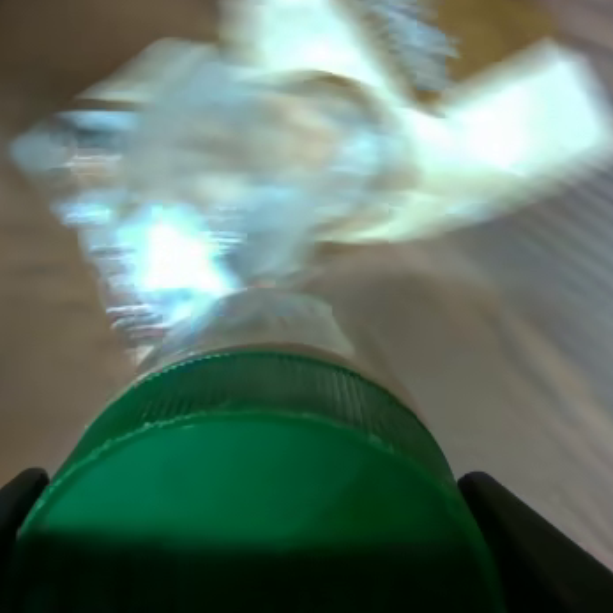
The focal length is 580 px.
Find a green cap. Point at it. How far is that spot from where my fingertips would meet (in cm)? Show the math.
Where the fingertips would meet: at (269, 503), depth: about 9.5 cm
Green cap: at (249, 495), depth: about 6.5 cm
Ahead = object depth - fingertip depth = 6.5 - 9.5 = -3.0 cm
Right of the fingertips: about -0.2 cm
Down from the fingertips: about -1.2 cm
Total distance = sqrt(ahead^2 + right^2 + down^2) = sqrt((-3.0)^2 + (-0.2)^2 + (-1.2)^2) = 3.2 cm
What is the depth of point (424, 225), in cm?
25.9
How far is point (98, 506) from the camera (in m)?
0.066
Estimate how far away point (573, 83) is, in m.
0.212
